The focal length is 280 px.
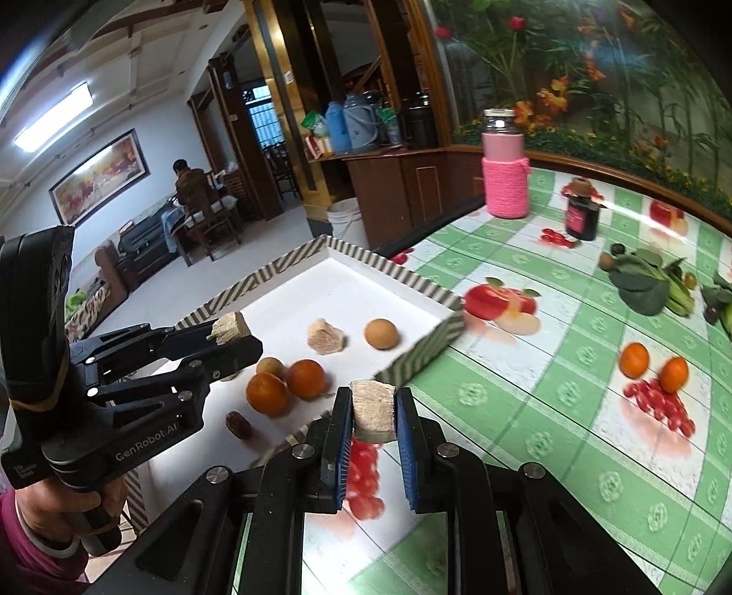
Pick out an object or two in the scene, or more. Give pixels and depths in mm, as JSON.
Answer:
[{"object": "person", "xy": [190, 188], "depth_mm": 2301}]

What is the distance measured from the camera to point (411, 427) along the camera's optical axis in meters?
0.09

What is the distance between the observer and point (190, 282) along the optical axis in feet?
8.41

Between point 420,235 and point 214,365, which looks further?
point 420,235

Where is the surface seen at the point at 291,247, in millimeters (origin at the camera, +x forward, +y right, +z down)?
(2438, -702, -712)

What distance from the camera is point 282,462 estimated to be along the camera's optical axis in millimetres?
73

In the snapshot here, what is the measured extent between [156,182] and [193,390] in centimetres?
515.8

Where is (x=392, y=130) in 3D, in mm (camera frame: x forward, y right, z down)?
(1287, 131, -1081)

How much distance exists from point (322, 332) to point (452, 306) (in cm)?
11.6

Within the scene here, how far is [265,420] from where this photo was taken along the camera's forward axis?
0.21m

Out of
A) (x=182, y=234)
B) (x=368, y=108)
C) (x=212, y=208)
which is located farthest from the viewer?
(x=182, y=234)

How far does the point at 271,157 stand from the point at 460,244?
4.31 metres

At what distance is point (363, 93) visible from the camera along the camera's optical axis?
4.409 ft

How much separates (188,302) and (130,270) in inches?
83.25

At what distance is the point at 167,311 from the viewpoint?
221.1 cm

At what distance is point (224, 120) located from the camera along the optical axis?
2.49m

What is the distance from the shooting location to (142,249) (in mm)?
3158

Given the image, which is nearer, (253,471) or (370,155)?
(253,471)
